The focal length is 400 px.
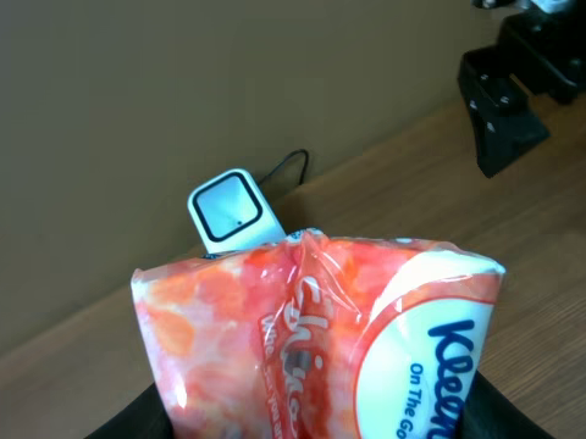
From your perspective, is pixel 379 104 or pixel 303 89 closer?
pixel 303 89

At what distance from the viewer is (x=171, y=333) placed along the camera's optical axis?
0.229 ft

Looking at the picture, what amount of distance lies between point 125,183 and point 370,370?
513 millimetres

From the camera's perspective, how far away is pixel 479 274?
0.06m

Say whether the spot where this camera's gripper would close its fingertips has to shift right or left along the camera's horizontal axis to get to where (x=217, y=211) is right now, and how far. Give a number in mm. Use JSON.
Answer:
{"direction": "left", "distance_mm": 97}

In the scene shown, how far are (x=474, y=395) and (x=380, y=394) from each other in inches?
0.62

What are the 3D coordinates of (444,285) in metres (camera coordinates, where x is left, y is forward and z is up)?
(-0.025, 0.063, -0.011)

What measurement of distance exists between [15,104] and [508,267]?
532 millimetres

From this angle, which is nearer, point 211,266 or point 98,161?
point 211,266

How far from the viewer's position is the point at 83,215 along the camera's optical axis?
527 millimetres

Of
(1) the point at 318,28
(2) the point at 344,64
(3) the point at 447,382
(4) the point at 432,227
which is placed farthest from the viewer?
(2) the point at 344,64

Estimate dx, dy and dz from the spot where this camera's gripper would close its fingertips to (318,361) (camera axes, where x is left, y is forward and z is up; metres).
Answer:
(0.002, -0.024, 0.008)

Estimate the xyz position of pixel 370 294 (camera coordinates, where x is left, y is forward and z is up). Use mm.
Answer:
(-13, 67, -13)

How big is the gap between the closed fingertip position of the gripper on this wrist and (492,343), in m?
0.30

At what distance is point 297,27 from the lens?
482mm

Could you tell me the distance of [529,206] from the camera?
1.354 ft

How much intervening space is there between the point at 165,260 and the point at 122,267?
0.191 feet

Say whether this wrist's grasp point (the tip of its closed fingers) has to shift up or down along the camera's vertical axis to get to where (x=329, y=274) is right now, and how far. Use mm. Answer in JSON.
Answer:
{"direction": "up", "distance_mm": 24}

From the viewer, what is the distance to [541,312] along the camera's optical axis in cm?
33.4

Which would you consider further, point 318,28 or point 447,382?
point 318,28

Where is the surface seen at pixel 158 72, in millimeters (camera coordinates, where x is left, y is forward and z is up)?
(152, 460, 167)

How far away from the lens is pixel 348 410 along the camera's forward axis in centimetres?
6.8

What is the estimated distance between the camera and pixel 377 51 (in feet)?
1.75

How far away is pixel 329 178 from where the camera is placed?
1.899 feet

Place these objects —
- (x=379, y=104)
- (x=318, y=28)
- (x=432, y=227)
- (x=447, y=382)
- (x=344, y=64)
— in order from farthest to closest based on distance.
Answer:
(x=379, y=104), (x=344, y=64), (x=318, y=28), (x=432, y=227), (x=447, y=382)

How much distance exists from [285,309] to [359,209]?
17.71 inches

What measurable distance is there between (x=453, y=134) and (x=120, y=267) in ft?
1.68
